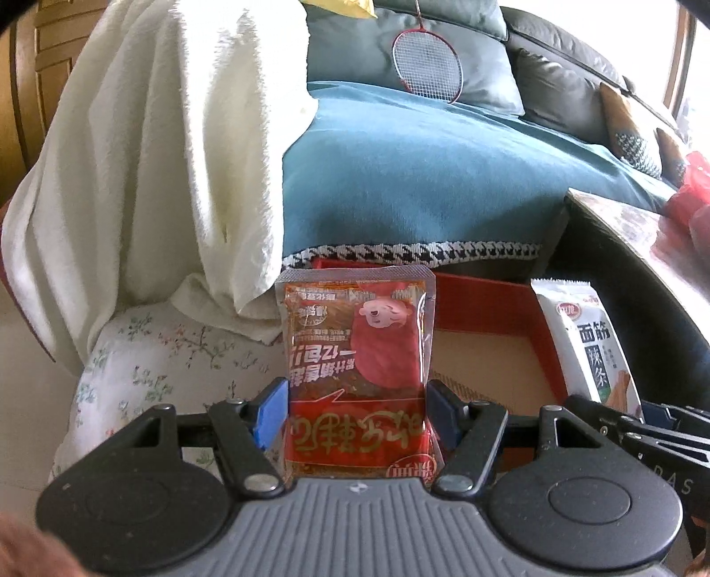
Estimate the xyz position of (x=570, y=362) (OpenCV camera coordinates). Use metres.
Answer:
(0.125, 0.032, 0.163)

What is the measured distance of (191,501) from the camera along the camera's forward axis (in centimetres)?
5.0

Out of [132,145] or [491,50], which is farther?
[491,50]

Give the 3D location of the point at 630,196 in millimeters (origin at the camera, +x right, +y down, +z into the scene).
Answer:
(510, -207, 432)

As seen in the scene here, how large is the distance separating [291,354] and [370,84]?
74.4 cm

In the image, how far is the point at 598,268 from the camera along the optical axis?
32.5 centimetres

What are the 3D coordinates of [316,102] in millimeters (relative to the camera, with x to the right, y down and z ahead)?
(-64, -320, 442)

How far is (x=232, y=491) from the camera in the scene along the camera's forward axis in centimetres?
5.8

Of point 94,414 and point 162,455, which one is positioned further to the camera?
point 94,414

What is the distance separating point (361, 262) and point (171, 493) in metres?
0.29

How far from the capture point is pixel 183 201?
0.818 feet

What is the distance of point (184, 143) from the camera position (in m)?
0.20

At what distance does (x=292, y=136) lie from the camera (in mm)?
332

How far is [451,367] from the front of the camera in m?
0.32

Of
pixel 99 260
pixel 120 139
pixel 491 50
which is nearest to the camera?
pixel 120 139

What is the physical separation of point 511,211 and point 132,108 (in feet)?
1.30

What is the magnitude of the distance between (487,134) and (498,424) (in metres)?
0.51

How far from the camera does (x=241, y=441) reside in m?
0.08

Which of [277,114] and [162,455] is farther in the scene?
[277,114]

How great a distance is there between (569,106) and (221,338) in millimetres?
1306

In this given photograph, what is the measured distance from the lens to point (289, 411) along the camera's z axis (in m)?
0.14

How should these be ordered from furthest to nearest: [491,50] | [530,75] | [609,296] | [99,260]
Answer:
[530,75], [491,50], [609,296], [99,260]

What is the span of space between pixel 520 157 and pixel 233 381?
1.400ft
